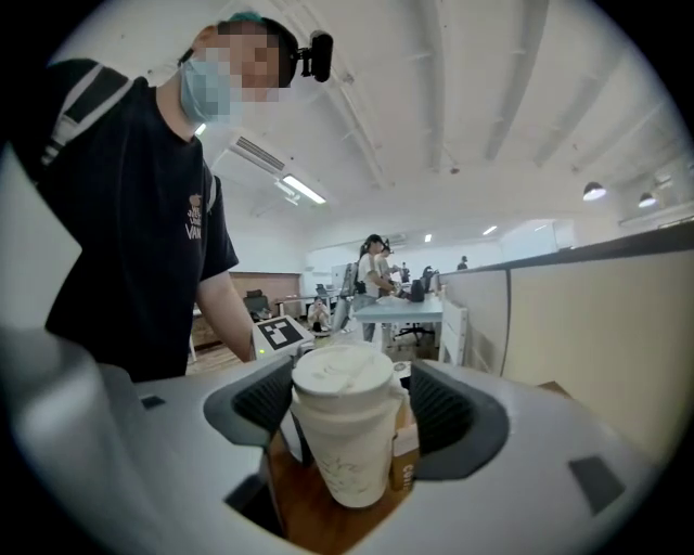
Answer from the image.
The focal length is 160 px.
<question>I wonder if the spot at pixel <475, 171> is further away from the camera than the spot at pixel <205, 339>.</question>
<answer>yes</answer>
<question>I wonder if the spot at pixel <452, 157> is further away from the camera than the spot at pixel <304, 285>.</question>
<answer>no</answer>
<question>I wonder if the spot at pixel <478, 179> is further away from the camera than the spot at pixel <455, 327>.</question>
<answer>yes</answer>
